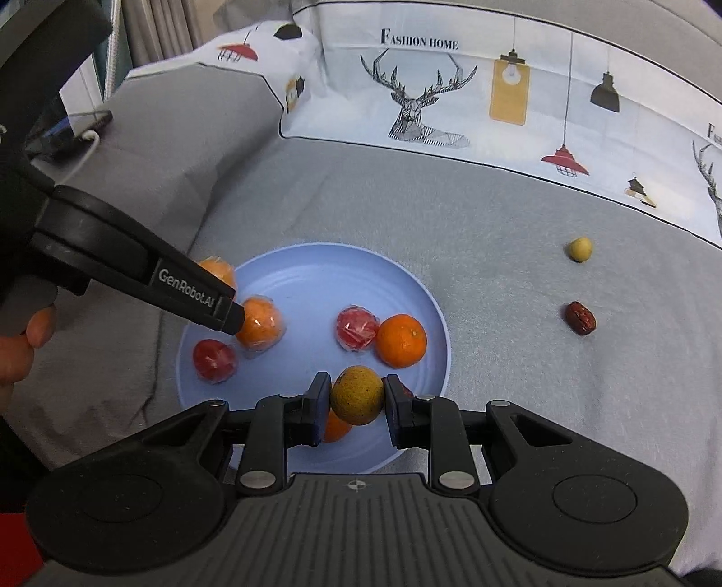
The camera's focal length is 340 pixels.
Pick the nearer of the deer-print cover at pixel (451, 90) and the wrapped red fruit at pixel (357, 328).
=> the wrapped red fruit
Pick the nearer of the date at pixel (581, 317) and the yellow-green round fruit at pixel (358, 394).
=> the yellow-green round fruit
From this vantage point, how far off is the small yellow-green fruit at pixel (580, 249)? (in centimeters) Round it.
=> approximately 29 cm
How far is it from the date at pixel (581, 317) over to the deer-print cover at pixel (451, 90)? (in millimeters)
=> approximately 417 mm
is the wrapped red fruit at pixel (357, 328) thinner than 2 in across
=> yes
